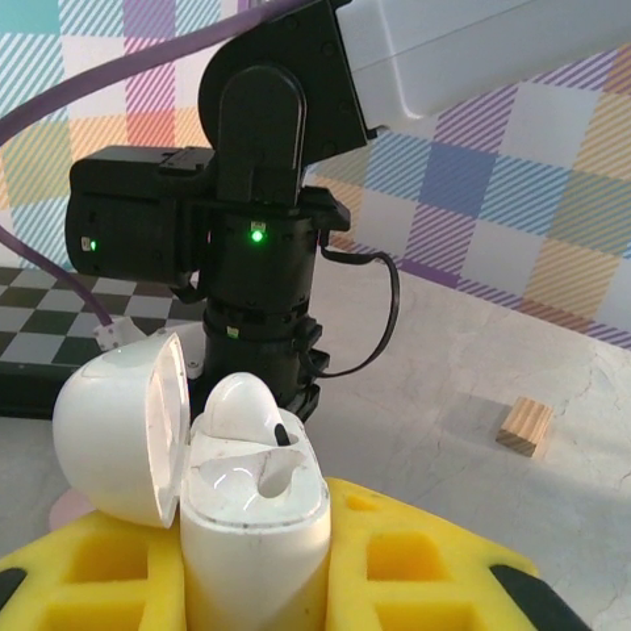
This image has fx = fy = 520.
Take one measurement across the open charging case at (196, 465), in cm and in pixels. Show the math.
Real size ≈ 4.3 cm
Edges: (99, 356), (319, 602)
Size in the image = √((319 − 99)² + (602 − 356)²) = 330 px
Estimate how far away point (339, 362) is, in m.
0.508
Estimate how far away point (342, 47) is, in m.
0.197
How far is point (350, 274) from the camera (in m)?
0.690
